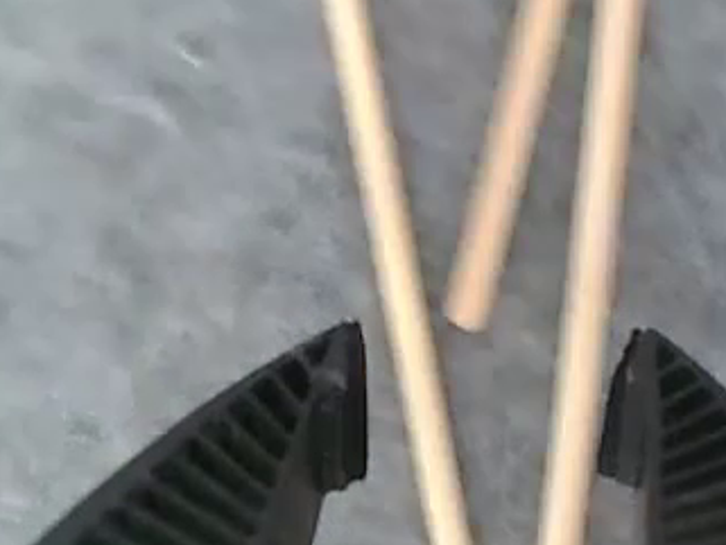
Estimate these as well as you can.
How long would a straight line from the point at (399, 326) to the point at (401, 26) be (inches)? 2.1 inches.
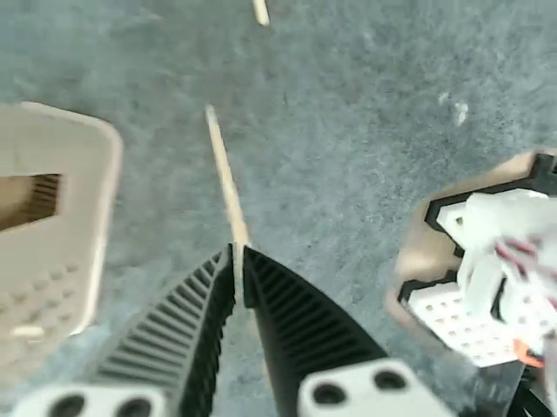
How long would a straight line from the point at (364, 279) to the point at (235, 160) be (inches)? 4.5 inches.
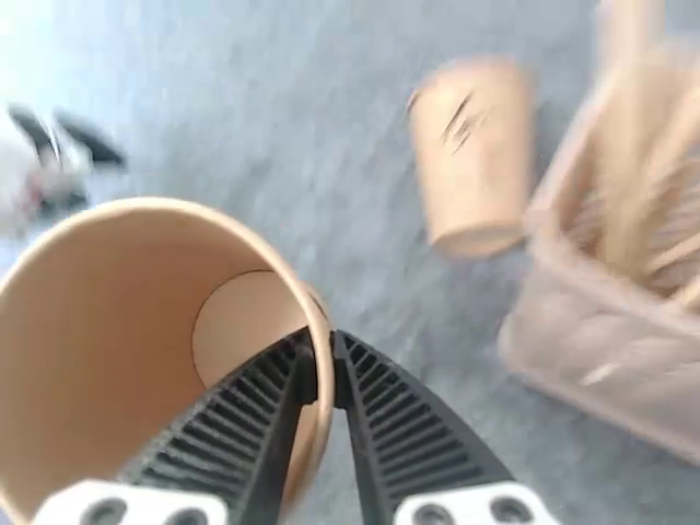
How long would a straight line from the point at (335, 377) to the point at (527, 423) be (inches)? 7.1 inches.
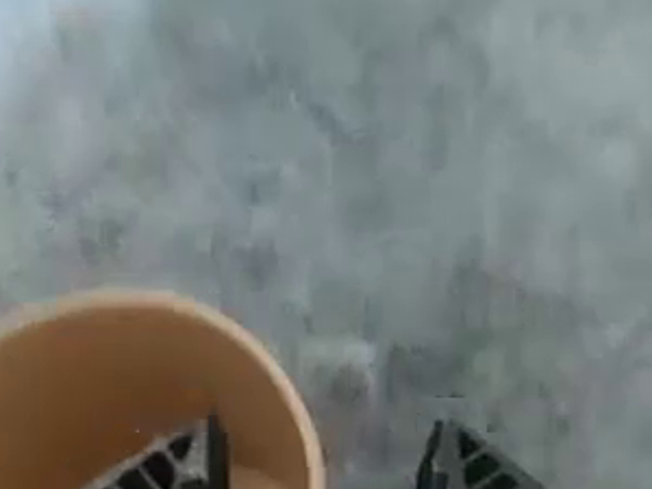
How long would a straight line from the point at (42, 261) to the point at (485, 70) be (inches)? 5.4 inches.
